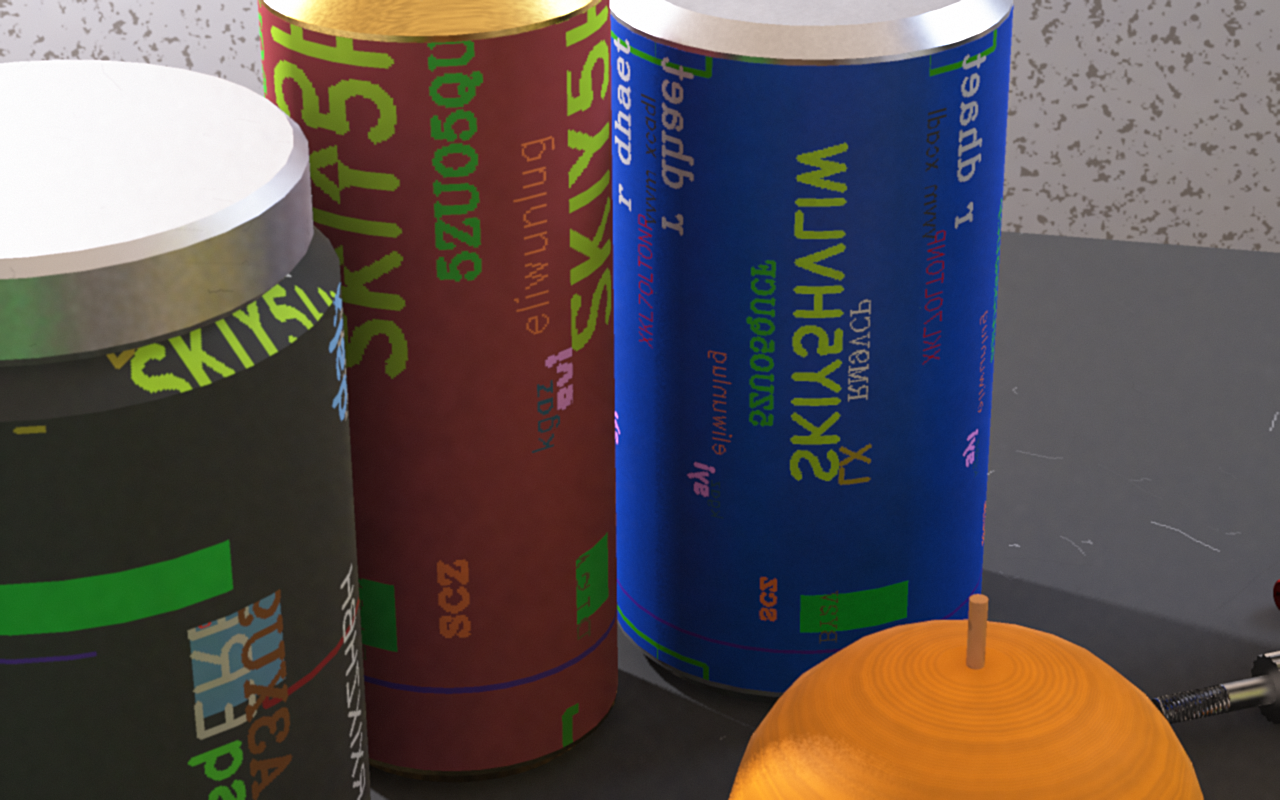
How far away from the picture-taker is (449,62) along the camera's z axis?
0.404m

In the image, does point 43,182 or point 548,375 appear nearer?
point 43,182

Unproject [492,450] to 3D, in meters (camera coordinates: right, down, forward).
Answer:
(-0.023, 0.008, 0.433)

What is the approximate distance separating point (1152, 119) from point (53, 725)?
53.0 cm

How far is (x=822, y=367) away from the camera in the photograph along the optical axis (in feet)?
1.479

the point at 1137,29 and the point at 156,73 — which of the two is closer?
the point at 156,73

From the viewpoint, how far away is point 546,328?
429 millimetres

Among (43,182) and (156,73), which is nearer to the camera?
(43,182)

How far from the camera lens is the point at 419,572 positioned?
0.442m

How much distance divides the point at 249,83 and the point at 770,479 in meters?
0.470

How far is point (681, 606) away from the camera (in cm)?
47.9

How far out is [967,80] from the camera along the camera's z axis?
0.440 metres

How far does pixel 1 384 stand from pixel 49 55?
57.0 cm

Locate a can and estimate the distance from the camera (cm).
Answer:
(802, 323), 44.7 cm

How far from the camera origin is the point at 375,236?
0.417 metres

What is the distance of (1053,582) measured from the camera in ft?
1.709

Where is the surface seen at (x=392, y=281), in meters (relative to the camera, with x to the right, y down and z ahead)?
(-0.037, -0.018, 0.420)

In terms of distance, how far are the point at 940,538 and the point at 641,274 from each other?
0.069 m
